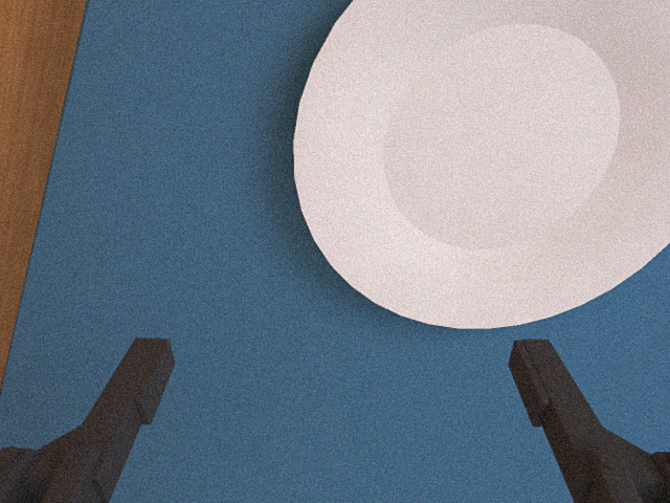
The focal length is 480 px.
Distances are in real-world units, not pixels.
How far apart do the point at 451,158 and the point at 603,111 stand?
71 mm

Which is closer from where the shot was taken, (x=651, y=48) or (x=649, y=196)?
(x=651, y=48)

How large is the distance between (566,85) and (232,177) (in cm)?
16.1

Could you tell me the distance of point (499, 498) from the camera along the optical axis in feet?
1.285

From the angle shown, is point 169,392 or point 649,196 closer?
point 649,196

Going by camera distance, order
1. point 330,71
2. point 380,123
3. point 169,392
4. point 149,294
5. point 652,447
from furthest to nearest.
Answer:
point 652,447 → point 169,392 → point 149,294 → point 380,123 → point 330,71

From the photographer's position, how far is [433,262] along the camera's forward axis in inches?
10.27

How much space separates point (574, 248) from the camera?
10.05 inches

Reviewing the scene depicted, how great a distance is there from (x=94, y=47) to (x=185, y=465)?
0.294 meters

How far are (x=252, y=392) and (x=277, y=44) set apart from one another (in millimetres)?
218

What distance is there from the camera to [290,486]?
0.380 m

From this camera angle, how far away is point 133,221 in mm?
255

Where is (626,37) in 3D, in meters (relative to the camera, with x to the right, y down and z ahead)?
(0.122, -0.089, 0.202)

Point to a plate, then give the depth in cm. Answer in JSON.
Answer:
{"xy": [488, 153], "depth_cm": 23.3}

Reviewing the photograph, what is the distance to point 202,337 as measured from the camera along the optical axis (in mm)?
298

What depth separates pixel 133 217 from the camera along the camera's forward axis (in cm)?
25.4

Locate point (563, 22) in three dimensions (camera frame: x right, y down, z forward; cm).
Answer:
(9.5, -9.5, 20.2)

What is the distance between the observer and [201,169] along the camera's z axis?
24.0 centimetres
